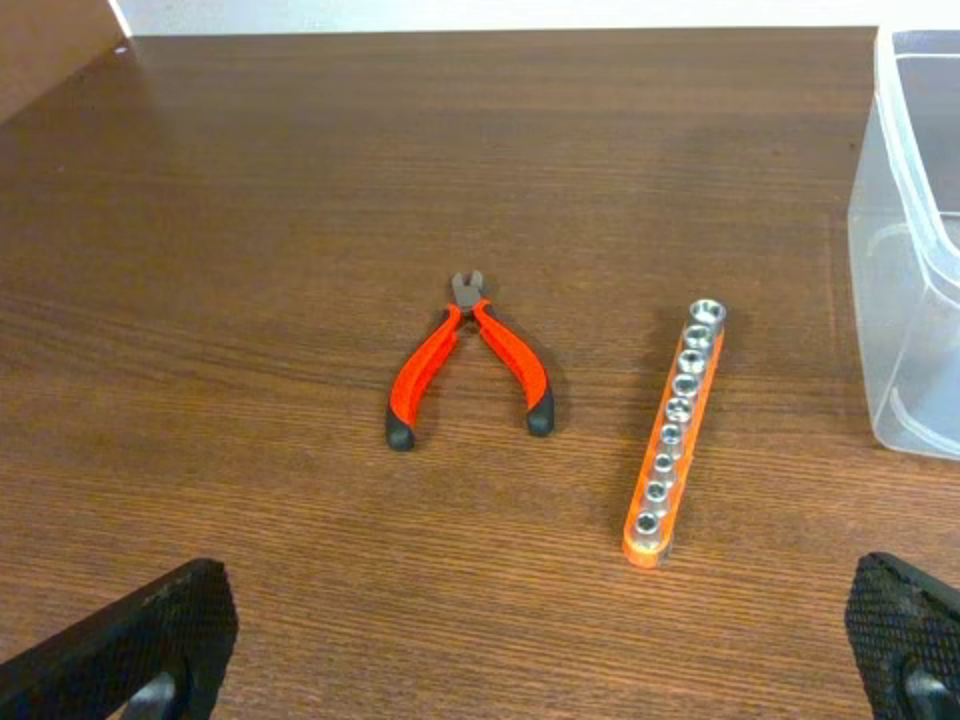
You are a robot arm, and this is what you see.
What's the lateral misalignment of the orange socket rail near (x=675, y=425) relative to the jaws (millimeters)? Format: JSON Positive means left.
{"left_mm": -51}
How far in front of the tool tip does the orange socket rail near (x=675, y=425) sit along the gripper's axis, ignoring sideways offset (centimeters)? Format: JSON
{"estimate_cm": 15}
